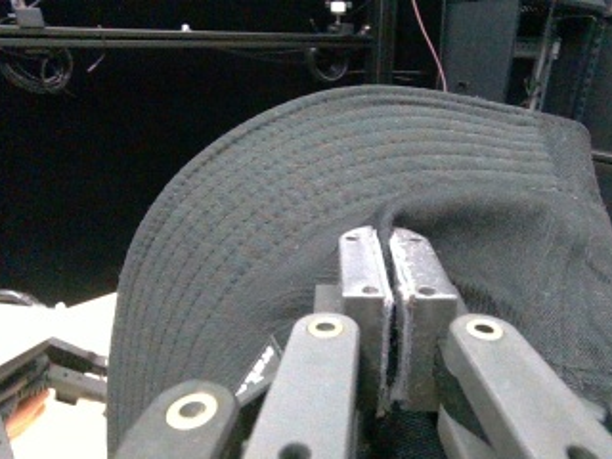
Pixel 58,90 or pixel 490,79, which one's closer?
pixel 58,90

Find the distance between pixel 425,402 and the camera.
7.8 cm

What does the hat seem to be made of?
The hat seems to be made of dark woven fabric.

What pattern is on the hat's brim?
Curved rows of stitching

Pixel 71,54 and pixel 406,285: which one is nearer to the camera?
pixel 406,285

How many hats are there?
One hat

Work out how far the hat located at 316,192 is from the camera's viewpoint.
13.2 cm

